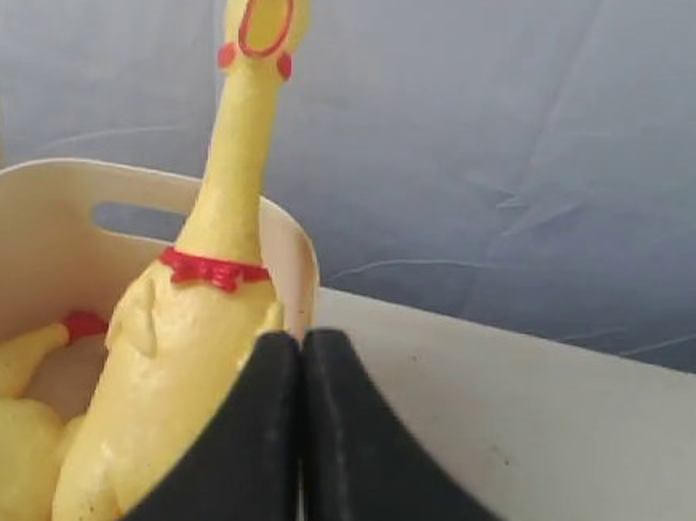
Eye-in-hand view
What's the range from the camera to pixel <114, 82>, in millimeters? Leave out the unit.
624
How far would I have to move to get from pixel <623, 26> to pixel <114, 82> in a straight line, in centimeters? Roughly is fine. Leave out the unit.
39
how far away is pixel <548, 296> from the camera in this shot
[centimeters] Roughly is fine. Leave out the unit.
71
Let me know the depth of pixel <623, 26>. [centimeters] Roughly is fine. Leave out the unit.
49
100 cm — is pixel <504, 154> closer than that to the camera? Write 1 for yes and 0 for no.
1
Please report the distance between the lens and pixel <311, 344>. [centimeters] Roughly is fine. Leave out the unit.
11
